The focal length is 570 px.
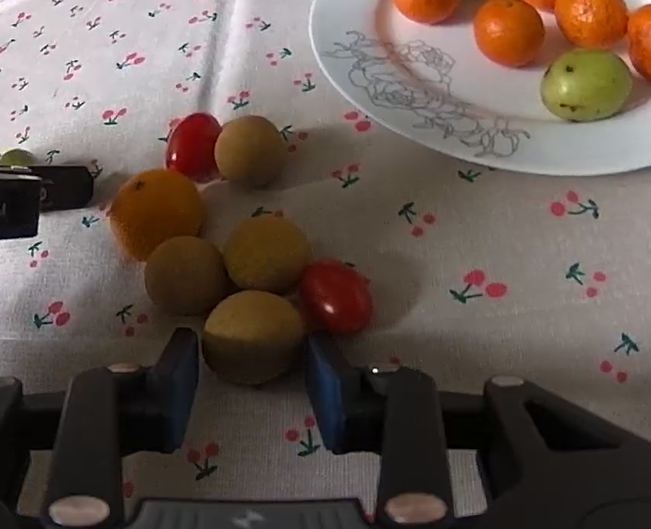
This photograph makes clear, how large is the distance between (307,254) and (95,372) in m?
0.100

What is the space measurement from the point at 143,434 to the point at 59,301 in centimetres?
13.2

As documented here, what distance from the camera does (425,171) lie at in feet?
0.679

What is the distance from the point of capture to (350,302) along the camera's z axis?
0.168m

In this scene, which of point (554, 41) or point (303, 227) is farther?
point (554, 41)

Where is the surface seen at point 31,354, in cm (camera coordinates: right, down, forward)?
(-10.7, 3.6, 19.0)

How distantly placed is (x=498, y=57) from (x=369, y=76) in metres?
0.055

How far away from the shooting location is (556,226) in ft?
0.600

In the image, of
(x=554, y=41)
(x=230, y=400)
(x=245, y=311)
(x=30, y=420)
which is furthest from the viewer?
(x=554, y=41)

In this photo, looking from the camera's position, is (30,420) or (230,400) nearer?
(30,420)

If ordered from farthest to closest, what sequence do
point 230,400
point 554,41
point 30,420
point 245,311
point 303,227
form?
1. point 554,41
2. point 303,227
3. point 230,400
4. point 245,311
5. point 30,420

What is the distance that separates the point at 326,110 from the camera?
0.234m

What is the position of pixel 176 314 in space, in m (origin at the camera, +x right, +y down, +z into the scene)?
(-0.048, 0.016, 0.179)

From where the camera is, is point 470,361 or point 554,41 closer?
point 470,361

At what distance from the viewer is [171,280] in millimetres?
176

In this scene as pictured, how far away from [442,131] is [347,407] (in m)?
0.129

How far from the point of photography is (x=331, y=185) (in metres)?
0.211

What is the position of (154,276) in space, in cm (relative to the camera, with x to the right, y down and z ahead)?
(-5.4, 0.4, 17.7)

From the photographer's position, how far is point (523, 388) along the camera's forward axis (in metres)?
0.089

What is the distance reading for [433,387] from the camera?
92 millimetres

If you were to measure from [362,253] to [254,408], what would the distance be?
0.063 m

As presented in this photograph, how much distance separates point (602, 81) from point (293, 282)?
0.132 meters

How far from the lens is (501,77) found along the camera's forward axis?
220 mm
